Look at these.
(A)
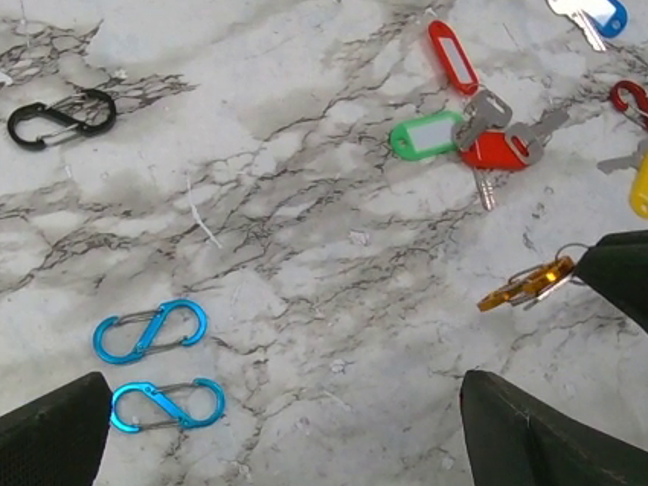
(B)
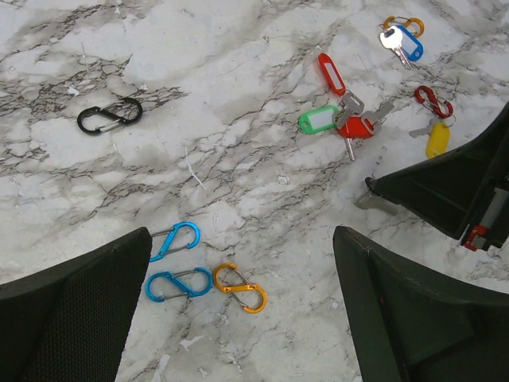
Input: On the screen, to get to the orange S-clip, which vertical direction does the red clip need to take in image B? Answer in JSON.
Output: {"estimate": "down"}
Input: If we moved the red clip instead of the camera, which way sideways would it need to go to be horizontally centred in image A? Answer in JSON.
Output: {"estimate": "left"}
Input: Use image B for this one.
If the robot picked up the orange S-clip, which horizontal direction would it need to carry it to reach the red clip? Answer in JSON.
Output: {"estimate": "right"}
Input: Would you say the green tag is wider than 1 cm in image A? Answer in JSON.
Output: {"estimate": true}
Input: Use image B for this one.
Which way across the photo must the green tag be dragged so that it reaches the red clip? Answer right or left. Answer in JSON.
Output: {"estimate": "right"}
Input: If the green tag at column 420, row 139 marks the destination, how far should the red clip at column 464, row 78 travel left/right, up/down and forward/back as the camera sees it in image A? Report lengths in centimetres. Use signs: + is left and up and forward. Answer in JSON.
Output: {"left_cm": 2.8, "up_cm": -4.0, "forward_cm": -1.4}
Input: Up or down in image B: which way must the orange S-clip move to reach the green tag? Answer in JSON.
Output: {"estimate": "up"}
